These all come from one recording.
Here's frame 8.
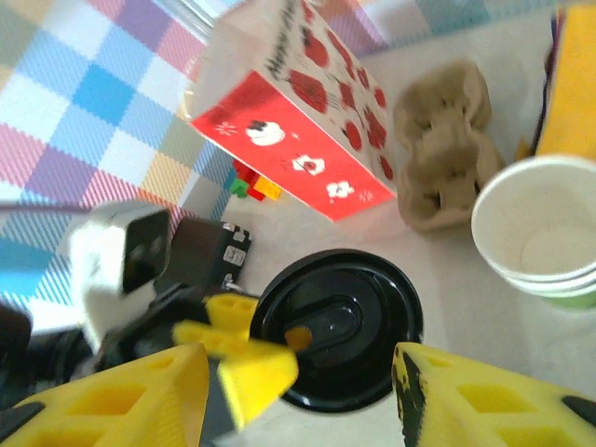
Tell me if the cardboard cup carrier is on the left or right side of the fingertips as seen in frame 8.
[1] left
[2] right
2
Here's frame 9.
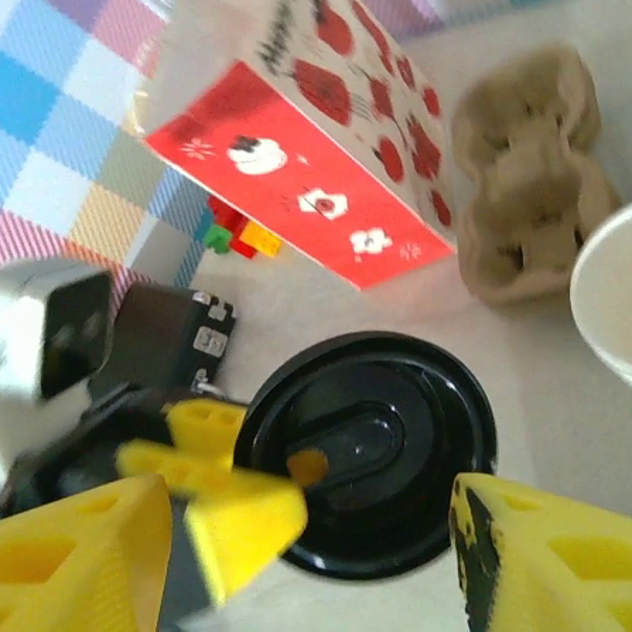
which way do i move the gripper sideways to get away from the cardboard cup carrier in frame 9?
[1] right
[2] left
2
